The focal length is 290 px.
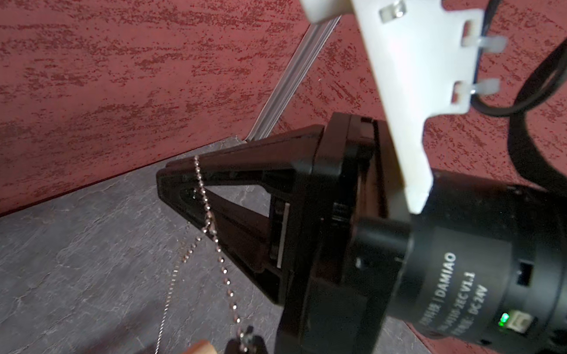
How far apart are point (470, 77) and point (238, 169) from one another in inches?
3.19

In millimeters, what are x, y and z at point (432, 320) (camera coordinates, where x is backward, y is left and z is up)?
(-105, -49, -46)

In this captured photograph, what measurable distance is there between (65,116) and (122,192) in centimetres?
15.6

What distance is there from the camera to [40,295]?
0.303m

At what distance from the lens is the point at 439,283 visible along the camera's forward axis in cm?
9.9

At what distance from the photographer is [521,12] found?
46.6 centimetres

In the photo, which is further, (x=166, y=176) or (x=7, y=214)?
(x=7, y=214)

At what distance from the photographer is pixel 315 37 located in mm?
597

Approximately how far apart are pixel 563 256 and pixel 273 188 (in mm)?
87

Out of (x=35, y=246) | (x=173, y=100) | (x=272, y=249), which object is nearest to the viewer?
(x=272, y=249)

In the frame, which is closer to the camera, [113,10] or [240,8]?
[113,10]

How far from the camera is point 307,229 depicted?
0.107m

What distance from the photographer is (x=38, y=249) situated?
32.9 centimetres

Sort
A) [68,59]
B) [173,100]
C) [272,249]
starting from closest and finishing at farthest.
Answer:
[272,249] < [68,59] < [173,100]

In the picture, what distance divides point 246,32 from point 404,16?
0.420 metres

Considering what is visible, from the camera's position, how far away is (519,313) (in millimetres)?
97

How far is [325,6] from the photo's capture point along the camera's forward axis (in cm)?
9.2

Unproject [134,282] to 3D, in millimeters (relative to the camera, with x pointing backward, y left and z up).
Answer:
(-372, 203, -135)

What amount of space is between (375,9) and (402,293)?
8.1cm

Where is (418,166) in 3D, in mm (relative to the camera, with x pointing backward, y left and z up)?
(-90, -38, 3)

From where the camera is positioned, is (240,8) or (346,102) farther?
(346,102)

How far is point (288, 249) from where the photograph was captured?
4.41 inches

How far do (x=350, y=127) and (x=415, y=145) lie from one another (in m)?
0.050
